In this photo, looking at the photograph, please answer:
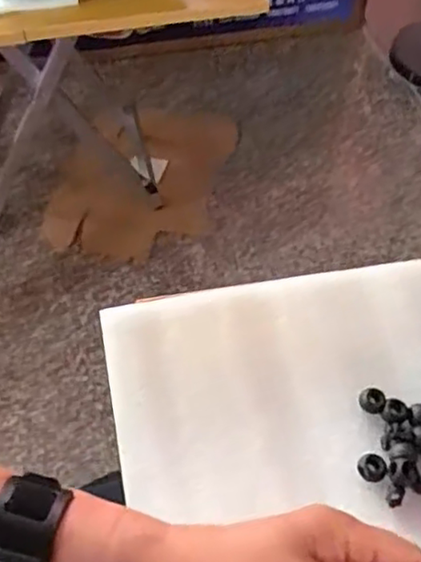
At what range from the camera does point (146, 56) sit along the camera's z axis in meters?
1.604

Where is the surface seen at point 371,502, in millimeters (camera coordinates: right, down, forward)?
(90, 125, 371)

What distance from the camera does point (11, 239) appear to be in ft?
4.109

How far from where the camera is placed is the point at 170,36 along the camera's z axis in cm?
157.3

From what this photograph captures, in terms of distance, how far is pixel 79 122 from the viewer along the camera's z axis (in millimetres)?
1436

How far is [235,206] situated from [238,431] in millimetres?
872

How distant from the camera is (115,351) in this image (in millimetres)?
408

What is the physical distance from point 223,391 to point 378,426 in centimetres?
9.5

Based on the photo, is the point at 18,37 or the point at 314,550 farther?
the point at 18,37

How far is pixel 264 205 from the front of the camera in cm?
121.9

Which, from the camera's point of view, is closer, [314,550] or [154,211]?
[314,550]

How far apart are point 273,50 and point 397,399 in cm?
136.2

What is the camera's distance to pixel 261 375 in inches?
16.30

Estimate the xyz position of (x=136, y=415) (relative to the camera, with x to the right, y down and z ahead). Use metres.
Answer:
(-0.047, 0.085, 0.396)

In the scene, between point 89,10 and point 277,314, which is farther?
point 89,10

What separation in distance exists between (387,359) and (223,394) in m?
0.107

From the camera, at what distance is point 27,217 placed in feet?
4.112

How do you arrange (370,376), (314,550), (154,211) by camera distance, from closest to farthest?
(314,550) → (370,376) → (154,211)

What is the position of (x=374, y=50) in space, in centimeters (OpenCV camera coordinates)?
(39.8, -56.8, 160.5)

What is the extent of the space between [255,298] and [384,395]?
0.101 m

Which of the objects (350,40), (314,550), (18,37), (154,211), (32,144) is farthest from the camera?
(350,40)

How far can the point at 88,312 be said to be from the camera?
1.081 meters
